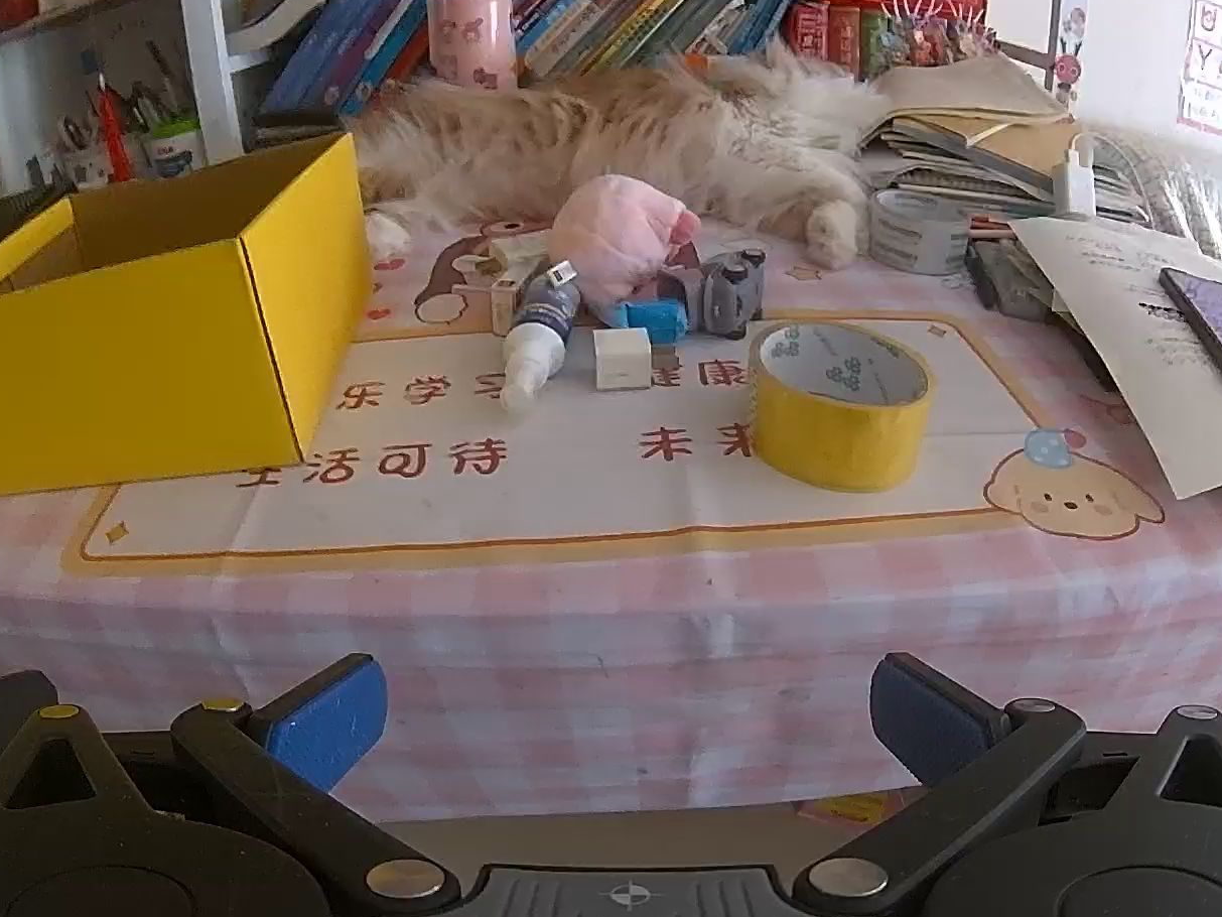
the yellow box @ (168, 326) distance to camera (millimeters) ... 283
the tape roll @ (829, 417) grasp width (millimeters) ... 79
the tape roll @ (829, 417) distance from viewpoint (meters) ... 0.310
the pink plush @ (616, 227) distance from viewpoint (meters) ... 0.416
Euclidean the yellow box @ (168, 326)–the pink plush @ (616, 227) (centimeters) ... 24.9
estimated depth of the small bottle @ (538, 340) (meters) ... 0.379
